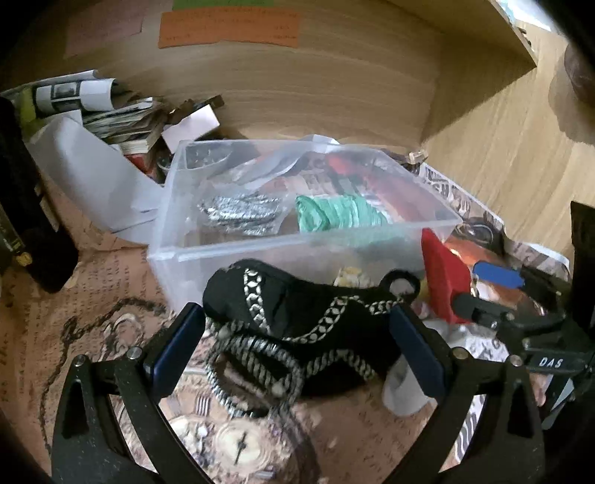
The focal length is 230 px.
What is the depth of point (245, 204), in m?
0.202
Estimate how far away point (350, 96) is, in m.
0.336
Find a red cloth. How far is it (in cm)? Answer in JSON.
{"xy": [443, 276], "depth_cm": 13.7}
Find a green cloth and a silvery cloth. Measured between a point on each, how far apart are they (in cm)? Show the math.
Green cloth: pixel (335, 214), depth: about 23.4 cm
Silvery cloth: pixel (242, 212), depth: about 19.3 cm
Difference across the image: about 8.7 cm
Depth difference = 23.4 - 19.3 = 4.1 cm
Total distance = sqrt(difference across the image^2 + depth difference^2) = sqrt(8.7^2 + 4.1^2) = 9.6 cm
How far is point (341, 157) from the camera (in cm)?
28.8
